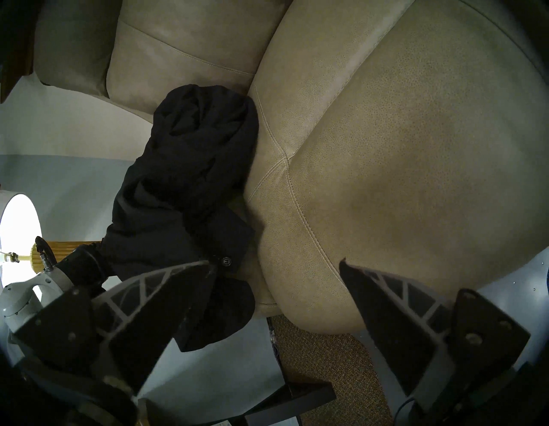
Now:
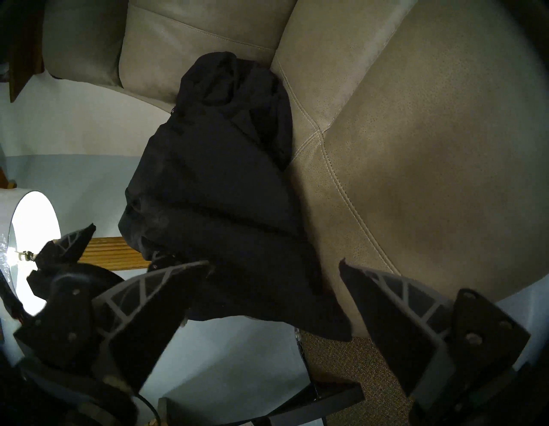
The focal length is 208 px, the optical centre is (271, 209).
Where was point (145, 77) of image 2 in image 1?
[132, 91]
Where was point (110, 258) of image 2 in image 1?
hidden
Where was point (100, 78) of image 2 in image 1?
[88, 88]
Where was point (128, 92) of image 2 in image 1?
[113, 103]
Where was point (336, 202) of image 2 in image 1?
[295, 220]
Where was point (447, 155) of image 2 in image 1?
[373, 191]
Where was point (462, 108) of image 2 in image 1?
[387, 155]
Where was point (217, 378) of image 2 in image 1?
[195, 379]
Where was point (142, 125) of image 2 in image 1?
[124, 129]
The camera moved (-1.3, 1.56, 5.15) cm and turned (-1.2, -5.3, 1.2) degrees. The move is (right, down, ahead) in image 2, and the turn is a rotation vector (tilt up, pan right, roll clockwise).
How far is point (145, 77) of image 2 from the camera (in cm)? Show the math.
In image 1: (132, 91)
Lens distortion: too large to triangulate
Depth ≈ 46.3 cm
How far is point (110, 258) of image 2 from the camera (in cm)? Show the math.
In image 1: hidden, so can't triangulate
Depth ≈ 62.9 cm
